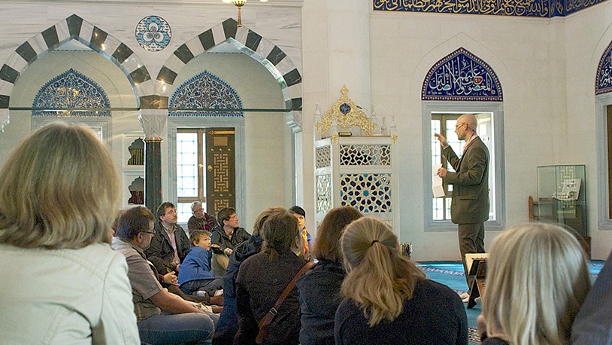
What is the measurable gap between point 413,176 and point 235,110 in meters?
2.40

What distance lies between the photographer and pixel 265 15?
35.5 feet

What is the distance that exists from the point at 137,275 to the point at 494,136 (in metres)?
7.82

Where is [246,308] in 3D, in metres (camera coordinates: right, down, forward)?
(-0.29, 0.66, 4.48)

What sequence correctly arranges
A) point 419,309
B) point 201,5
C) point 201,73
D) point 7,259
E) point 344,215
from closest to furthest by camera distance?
point 7,259, point 419,309, point 344,215, point 201,5, point 201,73

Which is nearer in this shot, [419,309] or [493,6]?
[419,309]

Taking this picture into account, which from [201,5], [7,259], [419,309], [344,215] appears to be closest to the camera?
[7,259]

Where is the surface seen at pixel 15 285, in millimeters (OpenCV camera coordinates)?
(-487, 188, 1518)

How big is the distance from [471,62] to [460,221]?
15.3ft

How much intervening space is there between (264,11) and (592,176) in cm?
436

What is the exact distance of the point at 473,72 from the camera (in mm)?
11649

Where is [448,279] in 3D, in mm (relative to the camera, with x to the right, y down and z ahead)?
(1398, 1052, 9185)

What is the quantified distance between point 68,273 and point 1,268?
0.11 metres

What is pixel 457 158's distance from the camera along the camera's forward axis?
7806mm

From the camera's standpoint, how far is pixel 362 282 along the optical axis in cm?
258

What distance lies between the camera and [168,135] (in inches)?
521

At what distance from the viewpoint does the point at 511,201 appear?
460 inches

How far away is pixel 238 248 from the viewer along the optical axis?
16.3ft

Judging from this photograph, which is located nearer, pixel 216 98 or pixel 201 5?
pixel 201 5

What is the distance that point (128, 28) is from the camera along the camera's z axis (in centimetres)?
1054

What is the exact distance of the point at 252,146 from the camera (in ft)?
44.6

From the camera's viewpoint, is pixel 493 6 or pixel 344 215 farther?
pixel 493 6

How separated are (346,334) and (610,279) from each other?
42.7 inches
